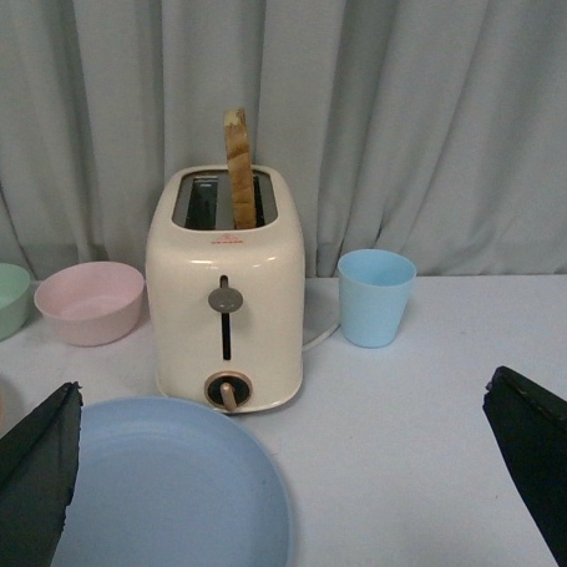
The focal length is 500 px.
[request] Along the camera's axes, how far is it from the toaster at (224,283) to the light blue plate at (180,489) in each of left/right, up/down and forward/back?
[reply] Left: 33mm, down: 154mm and forward: 10mm.
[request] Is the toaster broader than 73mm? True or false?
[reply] True.
